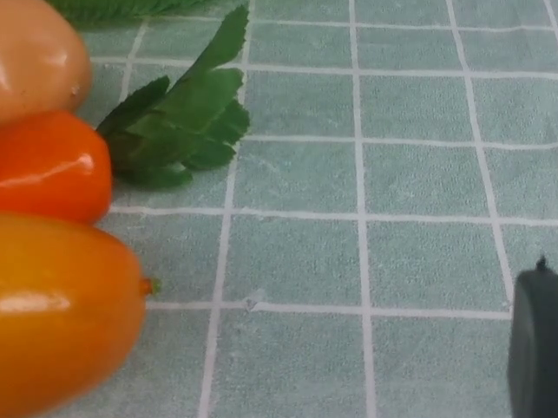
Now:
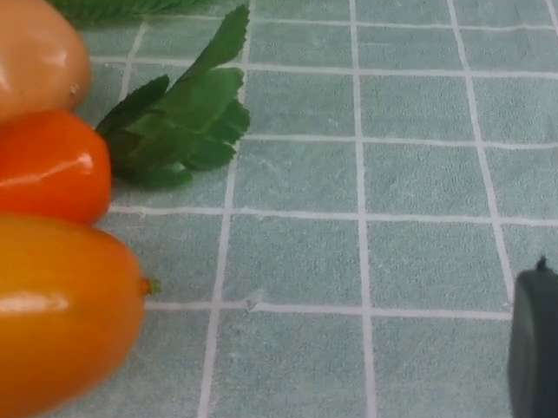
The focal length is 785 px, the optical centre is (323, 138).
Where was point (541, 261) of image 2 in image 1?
[541, 261]
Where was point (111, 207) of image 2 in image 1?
[112, 207]
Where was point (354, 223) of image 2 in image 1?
[354, 223]
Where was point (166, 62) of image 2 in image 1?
[166, 63]
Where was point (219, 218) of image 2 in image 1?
[219, 218]
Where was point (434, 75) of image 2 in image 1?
[433, 75]
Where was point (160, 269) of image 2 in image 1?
[160, 269]
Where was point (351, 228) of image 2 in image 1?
[351, 228]
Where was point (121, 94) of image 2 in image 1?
[122, 95]
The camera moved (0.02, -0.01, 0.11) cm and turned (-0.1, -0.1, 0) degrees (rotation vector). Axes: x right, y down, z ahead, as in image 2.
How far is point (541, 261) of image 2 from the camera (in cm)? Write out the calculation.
Same point in image 1: (541, 261)
Lens distortion: small
Corrected for the turn = (541, 261) rotated by (0.1, 0.1, 0) degrees = (542, 260)
Shift in x = 542 - 541 = 1 px, too small to triangulate
Depth by eye ≈ 26.7 cm
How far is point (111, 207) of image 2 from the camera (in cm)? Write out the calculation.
Same point in image 1: (112, 207)
Lens distortion: small
Corrected for the turn = (112, 207) rotated by (0.1, 0.1, 0) degrees = (114, 206)
Shift in x = 114 - 111 = 3 px, too small to triangulate
Depth by eye ≈ 28.1 cm
